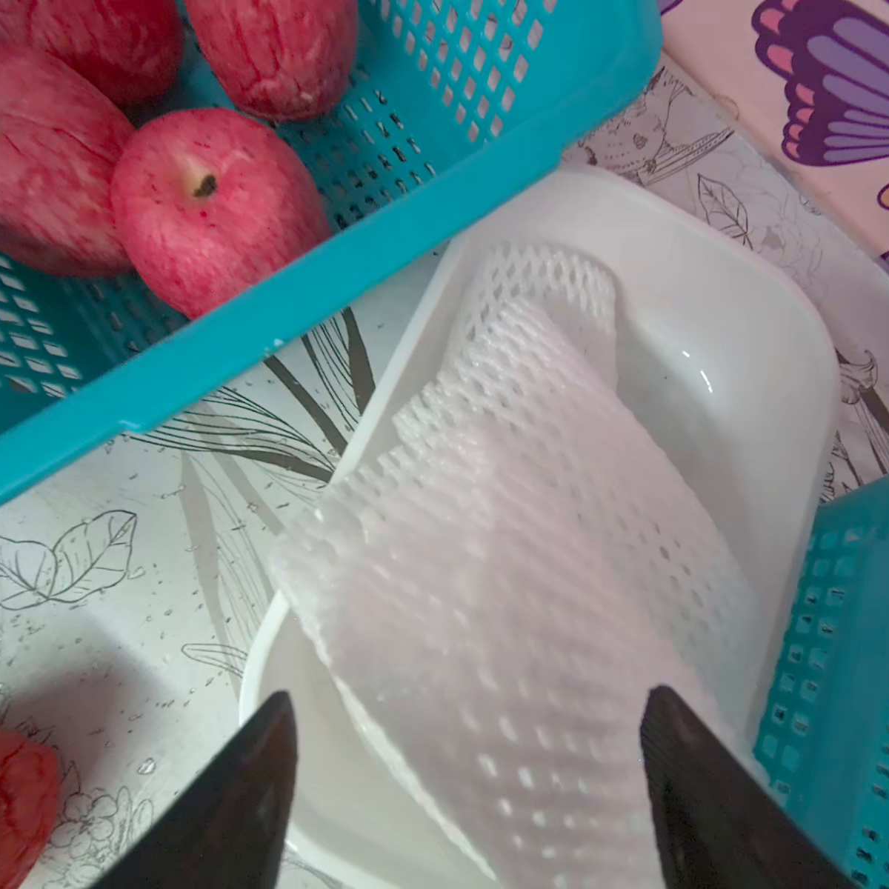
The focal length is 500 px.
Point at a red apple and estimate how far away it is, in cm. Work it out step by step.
Pixel: (218, 211)
Opposite edges: (126, 250), (290, 149)
Size in pixels = √((290 - 126)² + (250 - 149)²) = 193 px
Real size ≈ 6.4 cm
Depth = focal length × real size / size in pixels = 500 × 6.4 / 193 = 16.6 cm
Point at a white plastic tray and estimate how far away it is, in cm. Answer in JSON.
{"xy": [727, 372], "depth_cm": 24.0}
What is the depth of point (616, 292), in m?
0.241
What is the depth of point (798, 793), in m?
0.134
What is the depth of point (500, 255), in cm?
19.9
